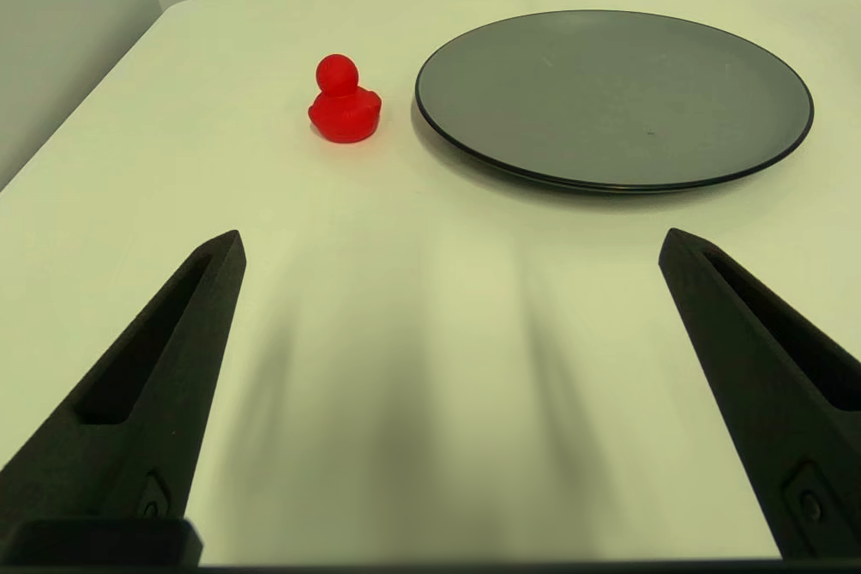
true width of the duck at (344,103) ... 1.5 in
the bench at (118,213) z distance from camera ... 12.1 in
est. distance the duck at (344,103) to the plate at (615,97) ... 6.7 in
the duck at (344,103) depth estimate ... 13.2 in
